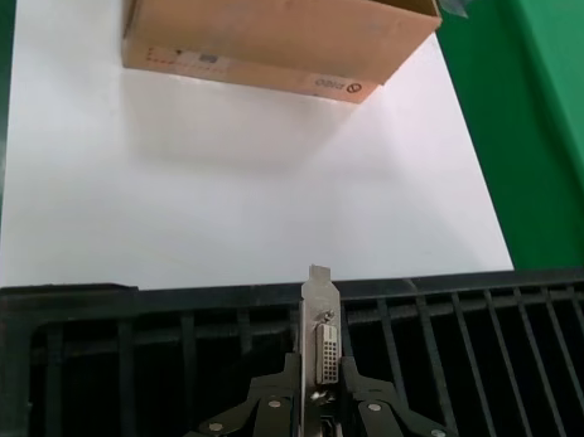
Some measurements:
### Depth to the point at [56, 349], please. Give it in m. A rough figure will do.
0.28 meters

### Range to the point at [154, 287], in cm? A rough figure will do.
46 centimeters

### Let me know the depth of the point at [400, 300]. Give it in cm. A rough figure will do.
40 centimeters

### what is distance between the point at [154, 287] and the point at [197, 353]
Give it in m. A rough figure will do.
0.15 meters

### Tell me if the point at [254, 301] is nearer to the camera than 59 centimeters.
yes

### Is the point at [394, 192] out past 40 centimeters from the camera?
yes

